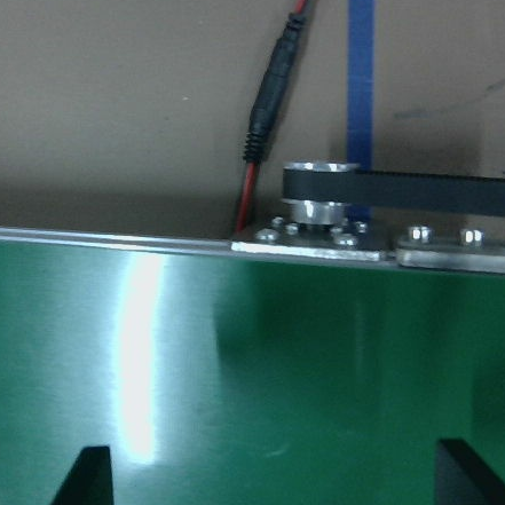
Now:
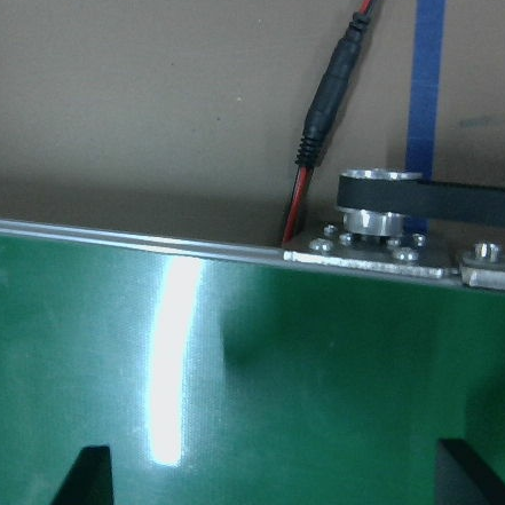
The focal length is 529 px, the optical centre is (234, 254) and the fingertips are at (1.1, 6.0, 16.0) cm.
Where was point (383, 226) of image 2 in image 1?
[326, 215]
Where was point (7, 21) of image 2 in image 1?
out of view
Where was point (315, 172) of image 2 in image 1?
[262, 166]
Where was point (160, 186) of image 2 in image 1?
[113, 185]
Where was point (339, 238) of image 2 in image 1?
[286, 228]
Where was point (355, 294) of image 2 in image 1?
[301, 280]
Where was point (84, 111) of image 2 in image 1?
[33, 115]
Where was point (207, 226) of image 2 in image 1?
[160, 222]
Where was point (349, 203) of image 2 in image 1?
[294, 194]
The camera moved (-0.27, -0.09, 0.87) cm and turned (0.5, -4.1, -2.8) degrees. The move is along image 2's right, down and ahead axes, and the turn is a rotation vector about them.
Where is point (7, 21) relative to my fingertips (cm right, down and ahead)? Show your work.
Same point in image 1: out of view, so can't triangulate
Depth by eye ≈ 25.0 cm
Right of the camera = (x − centre x) × depth / focal length = (7 − 234) × 25.0 / 529 = -10.7 cm
Down from the camera = (y − centre y) × depth / focal length = (21 − 254) × 25.0 / 529 = -11.0 cm
Offset = (right, down, depth) − fingertips = (-10.7, -11.0, 25.0) − (1.1, 6.0, 16.0) = (-11.8, -17.0, 9.0) cm
Is that point where the fingertips would close? no
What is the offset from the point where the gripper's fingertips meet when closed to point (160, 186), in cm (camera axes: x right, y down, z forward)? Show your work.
Same point in image 1: (113, 185)
Lens distortion: small
Without the rotation = (113, 185) rotated by (-0.5, 4.1, 2.8) degrees = (156, 186)
Disparity in x = 156 − 160 = -4 px, too small to triangulate
Depth by eye ≈ 24.1 cm
Right of the camera = (x − centre x) × depth / focal length = (160 − 234) × 24.1 / 529 = -3.4 cm
Down from the camera = (y − centre y) × depth / focal length = (186 − 254) × 24.1 / 529 = -3.1 cm
Offset = (right, down, depth) − fingertips = (-3.4, -3.1, 24.1) − (1.1, 6.0, 16.0) = (-4.5, -9.1, 8.1) cm
Is that point where the fingertips would close? no
